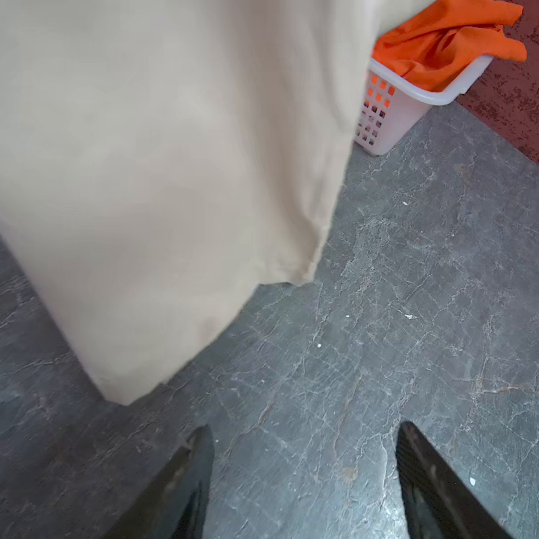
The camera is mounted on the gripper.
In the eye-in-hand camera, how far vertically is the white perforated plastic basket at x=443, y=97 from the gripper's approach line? Up 9.4 cm.
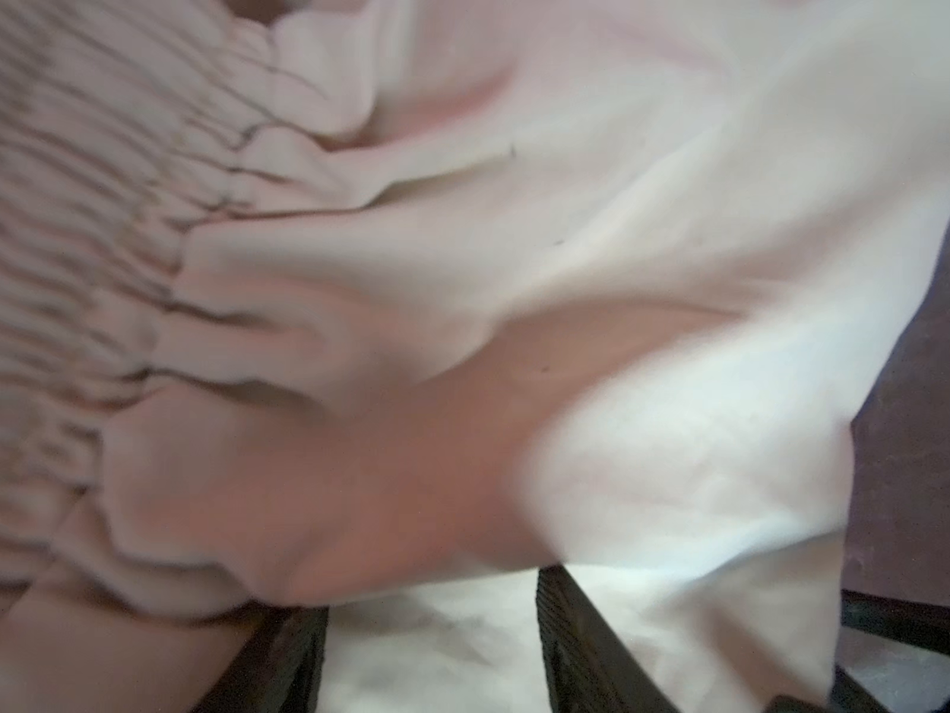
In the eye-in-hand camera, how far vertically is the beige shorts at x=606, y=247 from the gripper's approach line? Up 6.5 cm.
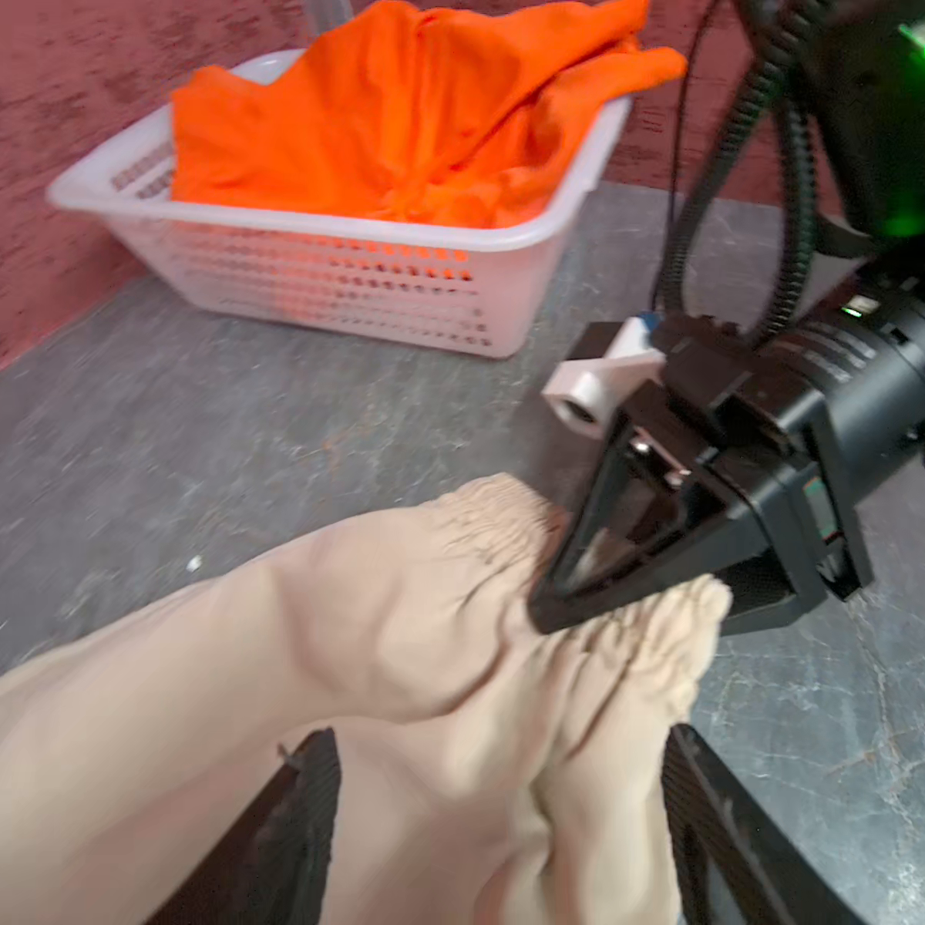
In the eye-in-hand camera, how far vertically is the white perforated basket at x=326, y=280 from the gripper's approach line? Up 3.6 cm.
